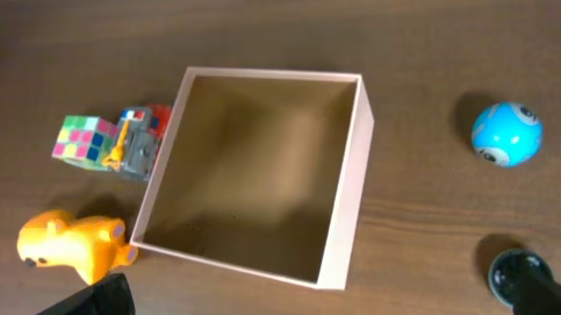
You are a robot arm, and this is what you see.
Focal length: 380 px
If the yellow toy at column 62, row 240 and the blue ball were accidentally swapped, on which side of the yellow toy would the blue ball then be, right or left? Format: JSON

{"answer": "left"}

If a grasp were aimed at the exact centre of this view, on which side of the yellow toy would the gripper close, left or right? Format: JSON

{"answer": "right"}

Which way should the camera pan to push the blue ball further from the centre of the view, right or left? Format: JSON

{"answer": "left"}

If the items were listed from top to bottom as they appear in the image, would the yellow toy come after the blue ball? Format: JSON

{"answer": "yes"}

